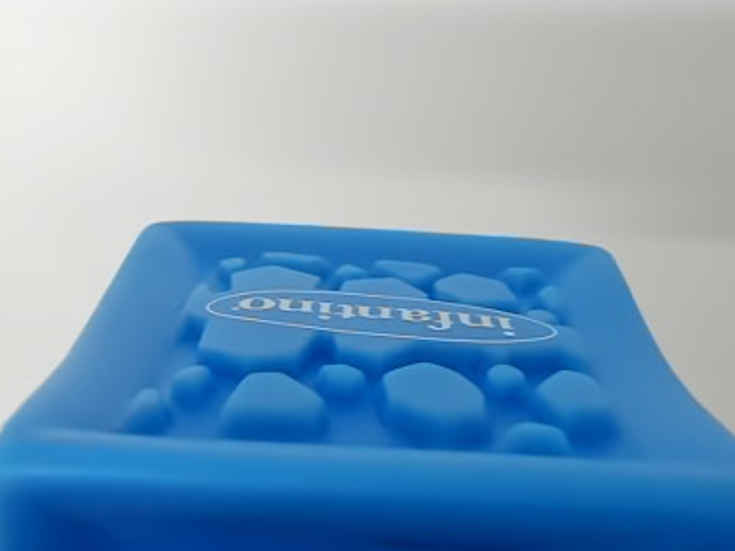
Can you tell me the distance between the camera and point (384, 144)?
256 mm

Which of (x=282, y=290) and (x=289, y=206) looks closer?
(x=282, y=290)

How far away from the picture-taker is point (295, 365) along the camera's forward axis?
8.2 cm

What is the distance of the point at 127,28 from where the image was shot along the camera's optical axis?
0.810ft

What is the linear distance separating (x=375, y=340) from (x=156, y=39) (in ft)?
0.602

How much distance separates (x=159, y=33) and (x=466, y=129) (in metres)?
0.082

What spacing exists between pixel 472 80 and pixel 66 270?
0.121m

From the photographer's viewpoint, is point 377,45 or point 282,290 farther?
point 377,45

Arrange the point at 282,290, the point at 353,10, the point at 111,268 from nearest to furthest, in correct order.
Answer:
the point at 282,290, the point at 353,10, the point at 111,268

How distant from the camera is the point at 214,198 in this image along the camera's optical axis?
0.858 ft

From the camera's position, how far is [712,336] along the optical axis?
274 millimetres

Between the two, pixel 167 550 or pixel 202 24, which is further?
pixel 202 24

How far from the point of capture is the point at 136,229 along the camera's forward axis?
0.265 metres

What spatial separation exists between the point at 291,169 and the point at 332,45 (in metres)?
0.034

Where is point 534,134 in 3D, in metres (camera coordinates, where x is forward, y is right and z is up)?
(0.255, 0.044, 0.037)

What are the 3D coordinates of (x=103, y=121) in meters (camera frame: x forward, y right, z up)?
(0.255, -0.069, 0.040)

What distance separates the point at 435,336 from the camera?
87mm

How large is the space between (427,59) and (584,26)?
40mm

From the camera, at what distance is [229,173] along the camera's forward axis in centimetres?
25.9

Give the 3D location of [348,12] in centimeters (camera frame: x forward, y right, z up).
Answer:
(24.5, -0.5, 6.6)

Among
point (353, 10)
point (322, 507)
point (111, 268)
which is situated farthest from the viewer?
point (111, 268)

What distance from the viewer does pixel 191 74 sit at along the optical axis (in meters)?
0.251
